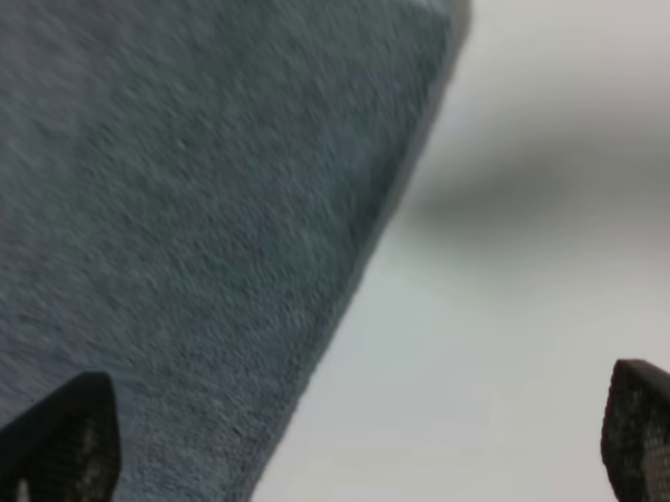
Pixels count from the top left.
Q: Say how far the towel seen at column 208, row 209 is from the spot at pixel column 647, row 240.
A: 132mm
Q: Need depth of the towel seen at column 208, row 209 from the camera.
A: 193mm
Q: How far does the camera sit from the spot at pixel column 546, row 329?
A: 202mm
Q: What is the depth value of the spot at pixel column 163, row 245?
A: 198mm
